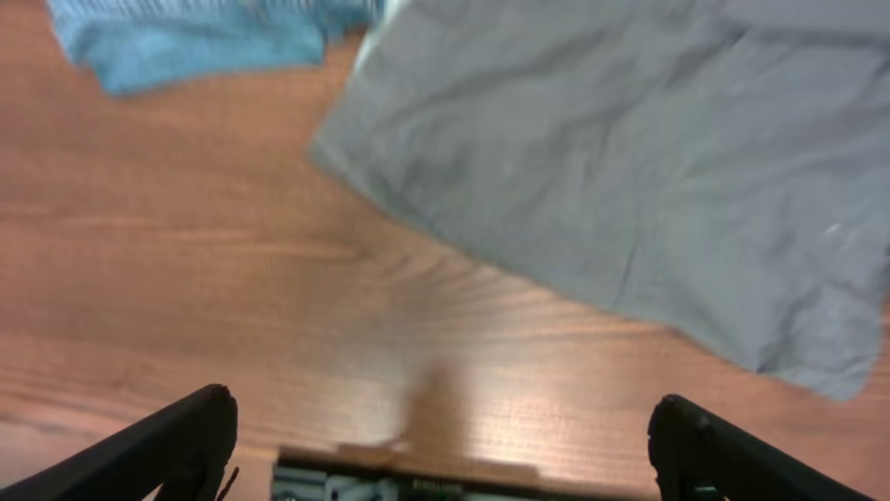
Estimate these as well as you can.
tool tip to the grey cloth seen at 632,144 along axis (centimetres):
32
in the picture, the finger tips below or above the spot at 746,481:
above
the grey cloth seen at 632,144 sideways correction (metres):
0.16 right
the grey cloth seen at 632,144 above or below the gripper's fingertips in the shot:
above
